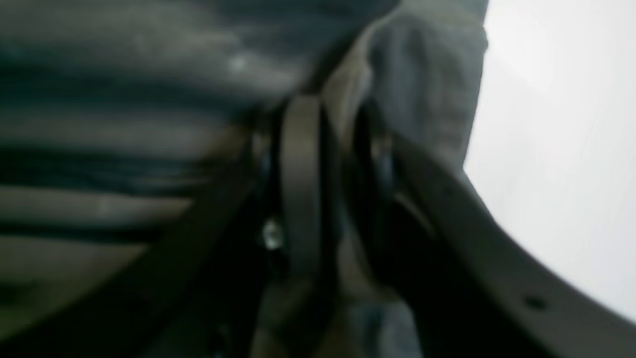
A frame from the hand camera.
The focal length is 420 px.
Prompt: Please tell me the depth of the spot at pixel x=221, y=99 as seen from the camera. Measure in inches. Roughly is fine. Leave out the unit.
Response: 5

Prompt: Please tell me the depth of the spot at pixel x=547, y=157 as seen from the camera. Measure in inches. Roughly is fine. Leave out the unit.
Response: 7

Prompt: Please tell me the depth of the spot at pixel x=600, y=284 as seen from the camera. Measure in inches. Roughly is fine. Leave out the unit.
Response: 6

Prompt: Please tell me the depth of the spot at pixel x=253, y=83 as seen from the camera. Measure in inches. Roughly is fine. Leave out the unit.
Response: 5

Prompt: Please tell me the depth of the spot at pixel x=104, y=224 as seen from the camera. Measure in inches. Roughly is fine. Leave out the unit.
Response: 4

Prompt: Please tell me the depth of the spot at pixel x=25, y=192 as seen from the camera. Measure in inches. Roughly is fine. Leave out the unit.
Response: 4

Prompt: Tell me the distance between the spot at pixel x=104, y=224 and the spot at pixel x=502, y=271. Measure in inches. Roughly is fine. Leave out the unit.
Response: 4

